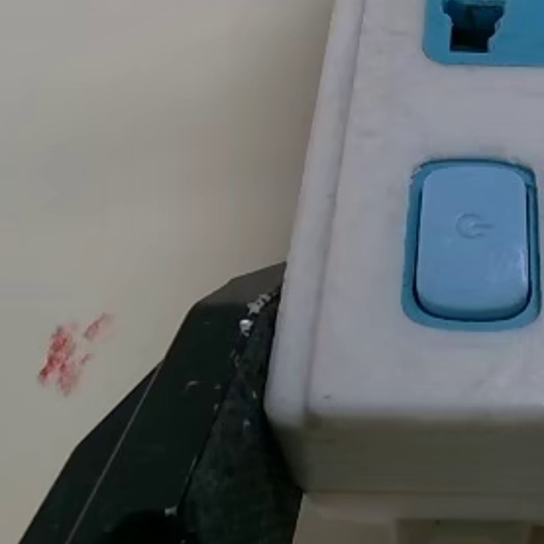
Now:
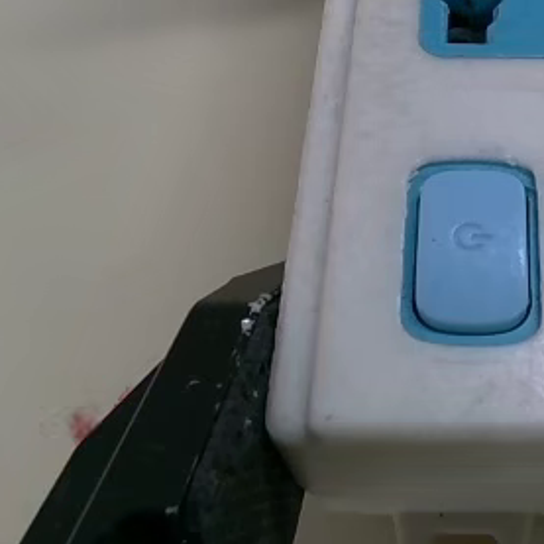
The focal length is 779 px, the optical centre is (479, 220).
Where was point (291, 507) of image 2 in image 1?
on the gripper
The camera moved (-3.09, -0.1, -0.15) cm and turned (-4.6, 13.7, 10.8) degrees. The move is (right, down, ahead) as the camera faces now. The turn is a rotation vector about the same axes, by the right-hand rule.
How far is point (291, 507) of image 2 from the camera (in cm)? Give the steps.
Same point in image 1: it moves with the camera, so can't triangulate
Estimated depth: about 7.8 cm
